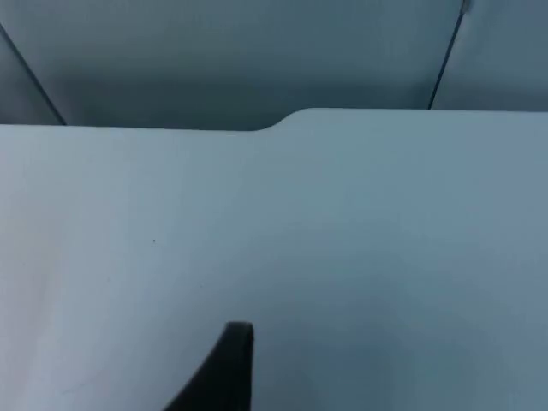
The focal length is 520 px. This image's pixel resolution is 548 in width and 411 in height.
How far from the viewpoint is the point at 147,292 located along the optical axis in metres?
0.44

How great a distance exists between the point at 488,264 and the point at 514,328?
5.4cm

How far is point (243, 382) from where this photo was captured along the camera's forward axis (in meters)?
0.09

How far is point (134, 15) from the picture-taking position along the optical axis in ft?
1.47

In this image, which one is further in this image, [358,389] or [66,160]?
[66,160]

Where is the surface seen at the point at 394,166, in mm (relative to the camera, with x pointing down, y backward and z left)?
(-49, -475, -110)

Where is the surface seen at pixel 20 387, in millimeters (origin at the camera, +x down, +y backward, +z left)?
(129, -404, 194)

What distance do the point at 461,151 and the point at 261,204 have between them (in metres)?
0.19

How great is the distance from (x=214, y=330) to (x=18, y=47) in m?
0.32

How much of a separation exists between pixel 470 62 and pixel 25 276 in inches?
17.05

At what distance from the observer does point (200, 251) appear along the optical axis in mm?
450

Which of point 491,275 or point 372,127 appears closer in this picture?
point 491,275

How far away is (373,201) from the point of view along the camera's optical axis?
1.507 ft

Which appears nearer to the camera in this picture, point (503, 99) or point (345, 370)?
point (345, 370)

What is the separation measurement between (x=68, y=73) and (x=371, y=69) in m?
0.29

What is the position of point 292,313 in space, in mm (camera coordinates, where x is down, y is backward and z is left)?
(75, -417, -15)

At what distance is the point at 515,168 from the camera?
46.3 centimetres

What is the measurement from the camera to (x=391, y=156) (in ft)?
1.57

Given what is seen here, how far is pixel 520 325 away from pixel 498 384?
49 mm

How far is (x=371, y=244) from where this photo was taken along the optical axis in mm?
440

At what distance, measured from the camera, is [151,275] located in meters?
0.44
